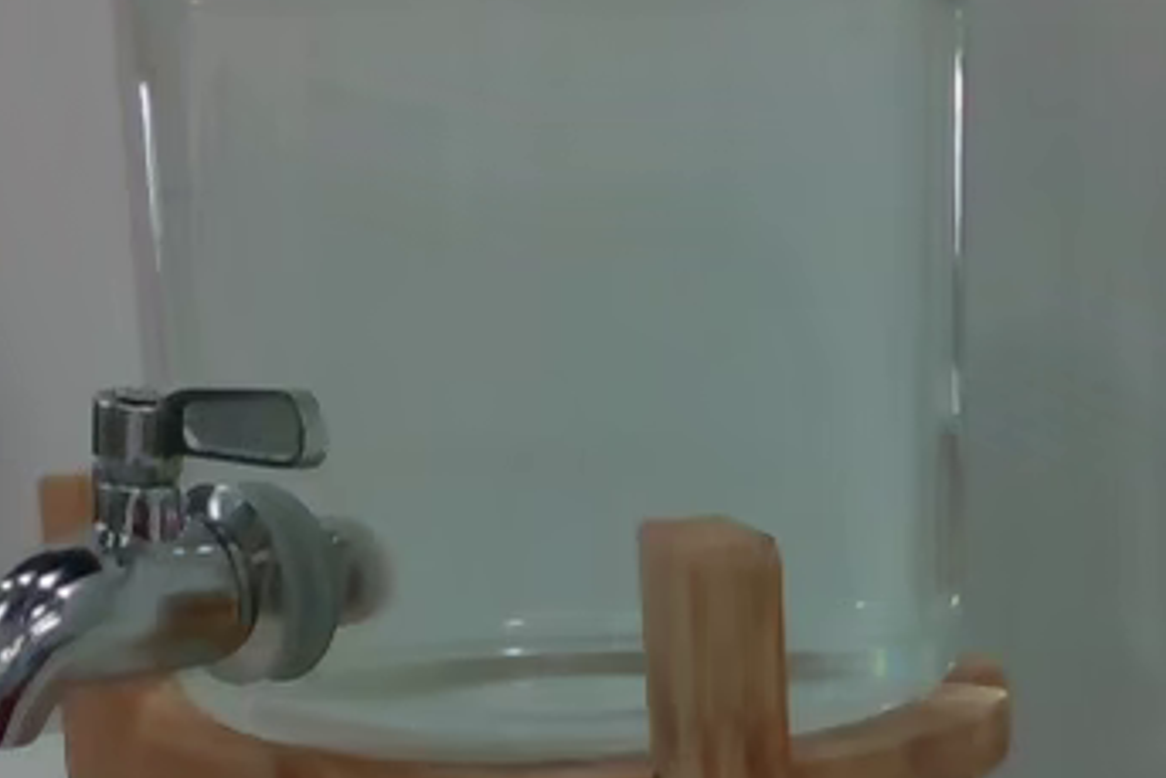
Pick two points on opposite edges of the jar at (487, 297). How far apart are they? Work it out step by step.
True span: about 13.9 cm
Endpoints: (144, 297), (953, 297)
Span in pixels = 953 - 144 = 809 px
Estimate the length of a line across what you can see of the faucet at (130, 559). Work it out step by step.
True span: about 4.1 cm
Endpoints: (94, 413), (158, 670)
Span in pixels = sqrt((158 - 94)^2 + (670 - 413)^2) = 265 px
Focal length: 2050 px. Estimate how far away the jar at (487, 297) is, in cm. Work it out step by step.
Depth = focal length * true span / span in pixels = 2050 * 13.9 / 809 = 35.2 cm
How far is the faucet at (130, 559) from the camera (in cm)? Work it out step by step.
Depth = focal length * true span / span in pixels = 2050 * 4.1 / 265 = 31.7 cm
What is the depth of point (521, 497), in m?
0.334
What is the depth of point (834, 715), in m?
0.353
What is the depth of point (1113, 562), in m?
0.484
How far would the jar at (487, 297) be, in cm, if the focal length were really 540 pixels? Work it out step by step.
Depth = focal length * true span / span in pixels = 540 * 13.9 / 809 = 9.3 cm
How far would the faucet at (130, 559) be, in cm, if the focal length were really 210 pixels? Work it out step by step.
Depth = focal length * true span / span in pixels = 210 * 4.1 / 265 = 3.2 cm
